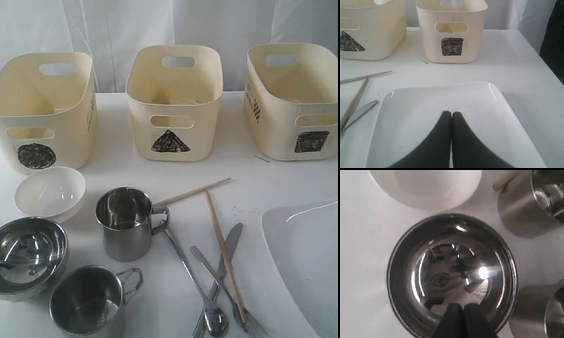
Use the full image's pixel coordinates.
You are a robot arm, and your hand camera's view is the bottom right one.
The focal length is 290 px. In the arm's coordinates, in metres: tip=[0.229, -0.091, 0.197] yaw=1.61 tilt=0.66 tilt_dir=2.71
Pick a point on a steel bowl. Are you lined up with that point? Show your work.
Steel bowl: at (450, 272)
Spot straight below the gripper: (408, 318)
Error right in the image ≈ 0.040 m
Error up in the image ≈ 0.041 m
Image right, in the arm's axes = (cos(yaw), sin(yaw)) = (cos(1.61), sin(1.61)) = (-0.039, 0.999)
Image up, in the arm's axes = (-sin(yaw), cos(yaw)) = (-0.999, -0.039)
Move = error right · image right + error up · image up = 0.040 · (-0.039, 0.999) + 0.041 · (-0.999, -0.039) = (-0.043, 0.038) m
Goal = tip + move = (0.229, -0.091) + (-0.043, 0.038) = (0.186, -0.053) m
Length of the move = √((-0.043)² + 0.038²) = 0.057 m
Lined up (within 0.02 m)? 0.057 ≥ 0.02, so no
